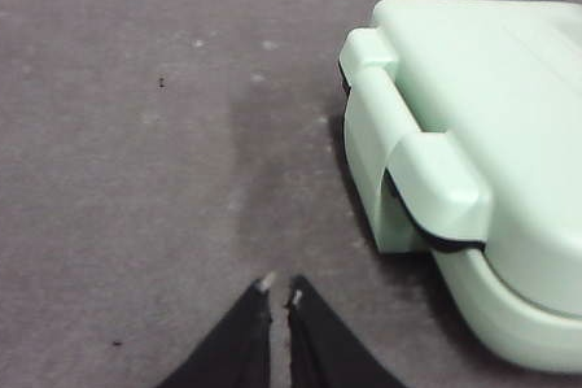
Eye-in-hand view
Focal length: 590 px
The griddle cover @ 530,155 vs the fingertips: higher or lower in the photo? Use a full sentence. The griddle cover @ 530,155 is higher in the photo.
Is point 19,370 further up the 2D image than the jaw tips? No.
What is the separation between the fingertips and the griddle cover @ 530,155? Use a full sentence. The griddle cover @ 530,155 lies roughly 15.2 centimetres from the fingertips.
